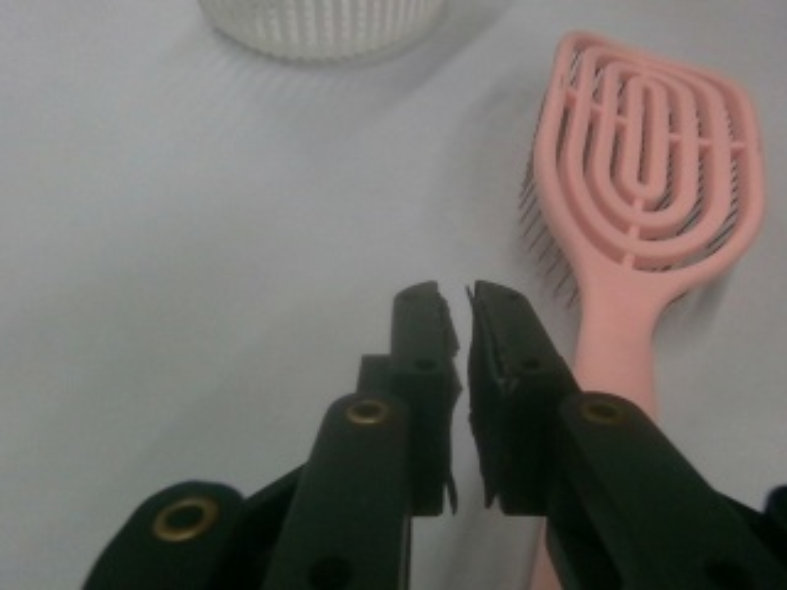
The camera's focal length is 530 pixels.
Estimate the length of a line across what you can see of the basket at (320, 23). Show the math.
True size ~ 9.6 cm
Edges: (217, 31), (431, 31)
Apparent size = 431 - 217 = 214 px
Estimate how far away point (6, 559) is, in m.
0.124
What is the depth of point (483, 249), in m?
0.185
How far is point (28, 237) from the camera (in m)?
0.171
